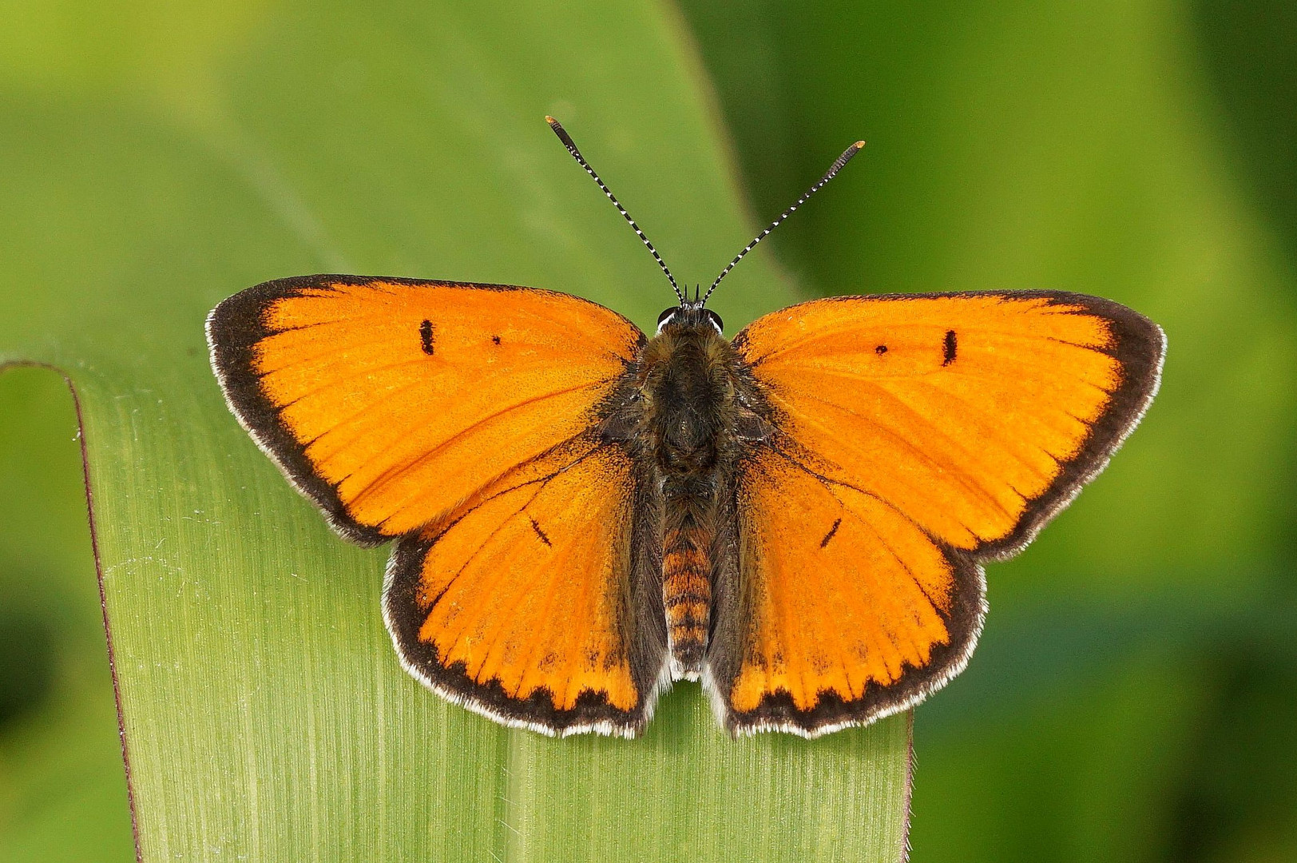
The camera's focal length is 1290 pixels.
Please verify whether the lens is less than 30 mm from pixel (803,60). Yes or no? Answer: no
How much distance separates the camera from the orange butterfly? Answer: roughly 52 mm
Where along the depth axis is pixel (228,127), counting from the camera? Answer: roughly 57 mm
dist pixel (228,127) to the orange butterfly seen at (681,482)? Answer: roughly 26 mm
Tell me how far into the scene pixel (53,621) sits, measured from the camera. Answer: roughly 59 mm
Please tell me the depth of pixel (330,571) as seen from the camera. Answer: roughly 47 mm
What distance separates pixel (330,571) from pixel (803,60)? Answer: roughly 40 mm
